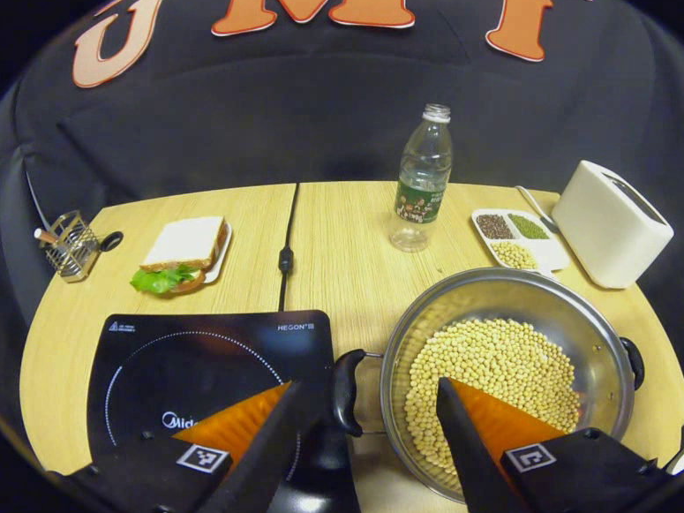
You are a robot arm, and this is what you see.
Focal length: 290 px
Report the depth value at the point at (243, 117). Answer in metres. 0.432
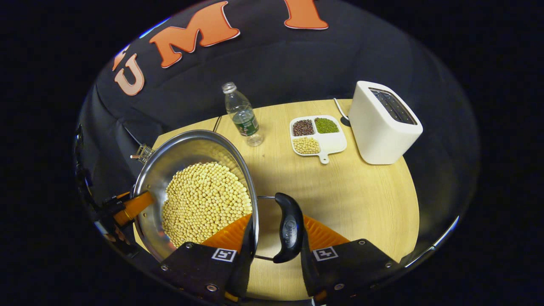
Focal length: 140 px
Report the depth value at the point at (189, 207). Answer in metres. 0.209
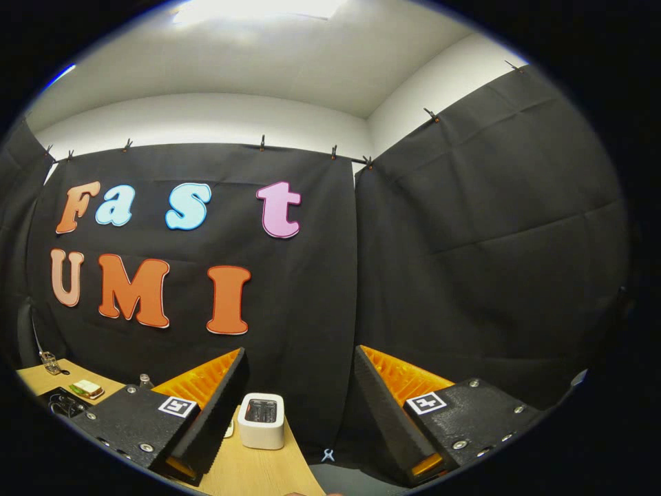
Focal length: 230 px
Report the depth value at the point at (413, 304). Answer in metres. 0.660
